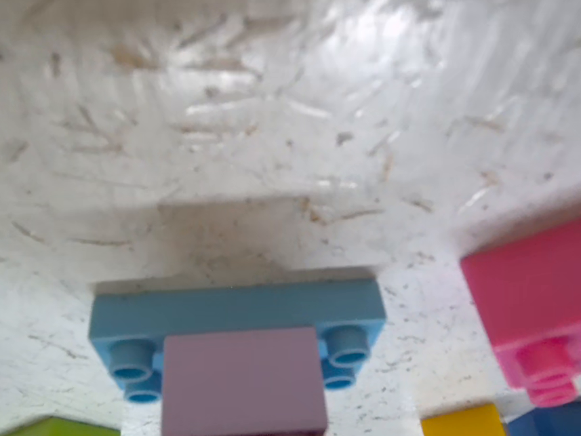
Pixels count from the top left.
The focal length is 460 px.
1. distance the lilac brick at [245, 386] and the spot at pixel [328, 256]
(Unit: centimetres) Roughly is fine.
3 cm
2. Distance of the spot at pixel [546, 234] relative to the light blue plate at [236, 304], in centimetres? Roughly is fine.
6 cm
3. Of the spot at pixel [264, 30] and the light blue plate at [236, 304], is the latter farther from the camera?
yes
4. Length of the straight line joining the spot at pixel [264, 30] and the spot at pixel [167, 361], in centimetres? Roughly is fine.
6 cm
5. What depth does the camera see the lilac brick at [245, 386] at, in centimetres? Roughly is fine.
9 cm
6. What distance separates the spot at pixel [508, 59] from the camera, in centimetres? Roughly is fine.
6 cm
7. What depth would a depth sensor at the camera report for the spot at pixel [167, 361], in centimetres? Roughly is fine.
9 cm
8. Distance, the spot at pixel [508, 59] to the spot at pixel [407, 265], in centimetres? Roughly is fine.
5 cm
